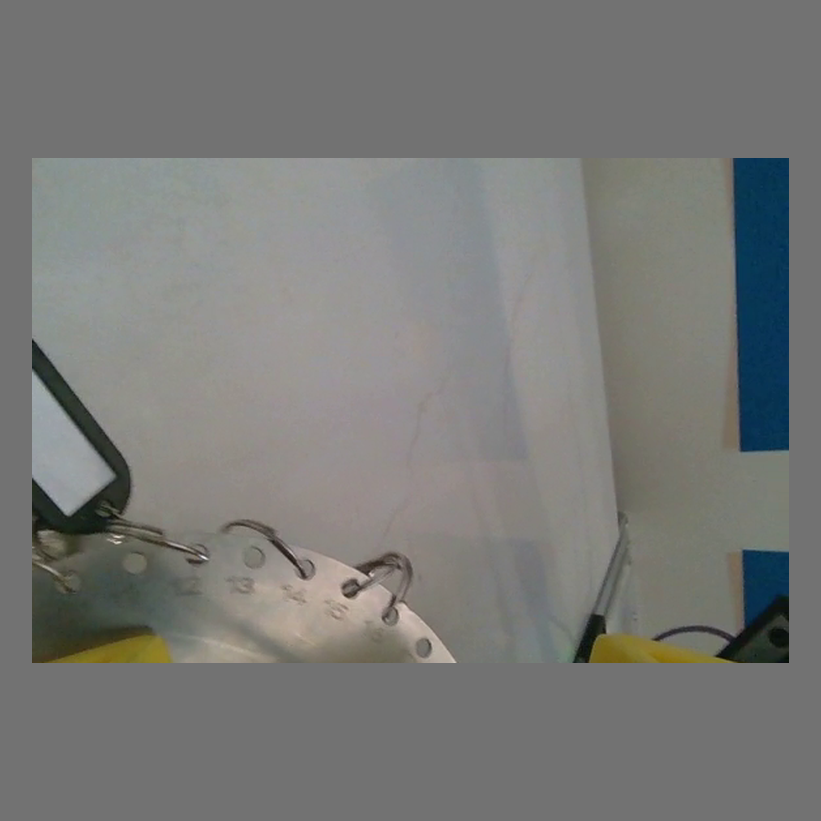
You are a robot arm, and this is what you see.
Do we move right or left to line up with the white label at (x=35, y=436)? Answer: Left
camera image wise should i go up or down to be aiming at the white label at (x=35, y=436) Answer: Up
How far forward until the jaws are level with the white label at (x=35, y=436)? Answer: 0.025m
